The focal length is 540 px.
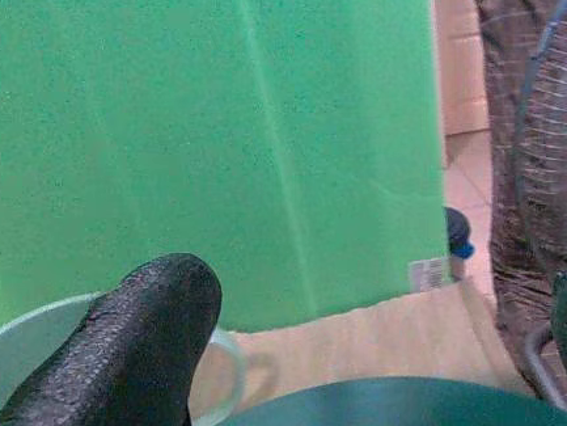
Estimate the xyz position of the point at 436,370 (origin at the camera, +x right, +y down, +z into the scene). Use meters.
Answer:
(0.081, 0.084, 0.273)

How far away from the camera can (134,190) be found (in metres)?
0.283

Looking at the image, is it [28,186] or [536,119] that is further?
[536,119]

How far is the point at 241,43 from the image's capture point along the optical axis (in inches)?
10.10

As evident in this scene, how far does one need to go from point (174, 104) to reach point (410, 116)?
0.386ft

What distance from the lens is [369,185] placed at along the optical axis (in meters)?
0.286

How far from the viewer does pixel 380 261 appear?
30.4 centimetres

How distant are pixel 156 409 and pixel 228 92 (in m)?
0.209

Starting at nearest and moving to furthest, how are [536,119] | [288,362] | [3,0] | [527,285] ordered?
1. [3,0]
2. [288,362]
3. [536,119]
4. [527,285]

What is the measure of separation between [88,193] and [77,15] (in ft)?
0.279

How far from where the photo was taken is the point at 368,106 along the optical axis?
269 mm

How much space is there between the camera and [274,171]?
28.1 cm

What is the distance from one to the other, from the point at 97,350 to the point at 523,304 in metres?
0.707

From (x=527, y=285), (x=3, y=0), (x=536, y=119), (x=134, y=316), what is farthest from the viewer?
(x=527, y=285)

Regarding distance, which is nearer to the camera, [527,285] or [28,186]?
[28,186]

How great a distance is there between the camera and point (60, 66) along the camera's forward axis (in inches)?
10.21

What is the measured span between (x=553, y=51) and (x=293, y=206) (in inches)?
11.08

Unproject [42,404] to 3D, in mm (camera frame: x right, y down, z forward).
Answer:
(-27, 22, 62)

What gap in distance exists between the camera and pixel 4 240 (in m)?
0.293

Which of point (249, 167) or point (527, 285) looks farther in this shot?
point (527, 285)

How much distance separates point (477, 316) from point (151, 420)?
0.869ft

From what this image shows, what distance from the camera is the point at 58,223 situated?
29.0 centimetres

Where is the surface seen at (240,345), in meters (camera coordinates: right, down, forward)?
(-0.026, 0.081, 0.325)
